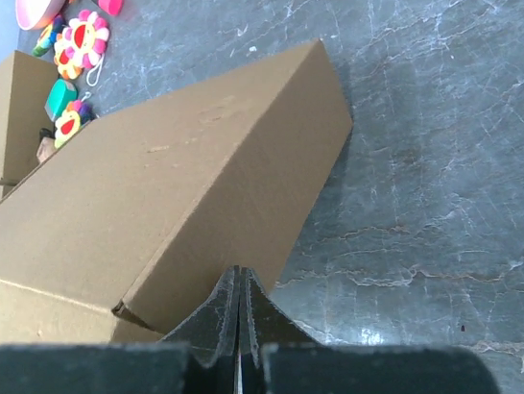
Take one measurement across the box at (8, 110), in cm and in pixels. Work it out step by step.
True span ≈ 18.3 cm
Edges: (0, 184), (15, 52)
Apparent span = √((15 - 0)² + (184 - 52)²) = 133 px
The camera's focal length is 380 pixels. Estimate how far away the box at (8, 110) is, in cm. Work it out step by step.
Distance = focal length × true span / apparent span = 380 × 18.3 / 133 = 52.3 cm
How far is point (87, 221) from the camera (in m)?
0.18
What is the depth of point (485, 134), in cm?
19.4
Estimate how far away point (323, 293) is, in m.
0.24
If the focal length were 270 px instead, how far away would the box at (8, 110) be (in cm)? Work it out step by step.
Distance = focal length × true span / apparent span = 270 × 18.3 / 133 = 37.2 cm
